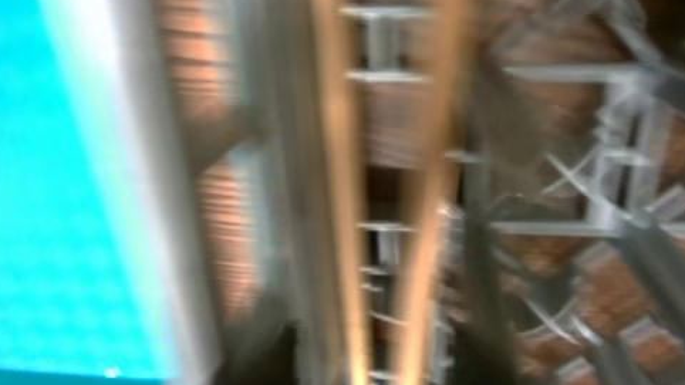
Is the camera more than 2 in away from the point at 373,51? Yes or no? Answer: Yes
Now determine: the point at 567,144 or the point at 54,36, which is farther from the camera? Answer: The point at 54,36
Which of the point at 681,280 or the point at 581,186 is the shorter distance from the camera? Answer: The point at 681,280
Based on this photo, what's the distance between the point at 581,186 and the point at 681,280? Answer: About 1.6 in
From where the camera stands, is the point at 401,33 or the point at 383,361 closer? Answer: The point at 401,33
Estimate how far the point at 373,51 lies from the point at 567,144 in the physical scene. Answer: About 2.7 in
